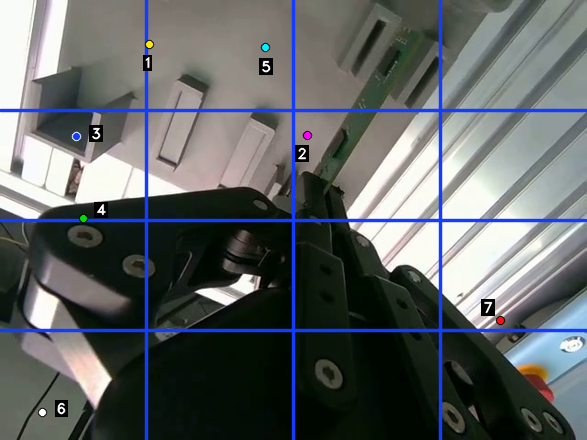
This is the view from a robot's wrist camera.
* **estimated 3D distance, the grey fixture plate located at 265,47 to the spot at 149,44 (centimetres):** 7
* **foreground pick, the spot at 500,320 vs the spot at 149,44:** spot at 149,44
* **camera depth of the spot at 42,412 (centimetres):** 136
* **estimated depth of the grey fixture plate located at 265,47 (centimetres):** 21
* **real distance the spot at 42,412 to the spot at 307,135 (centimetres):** 167
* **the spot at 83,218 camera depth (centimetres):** 8
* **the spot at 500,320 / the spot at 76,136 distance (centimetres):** 36
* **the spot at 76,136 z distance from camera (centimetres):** 21
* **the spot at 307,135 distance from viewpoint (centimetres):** 23
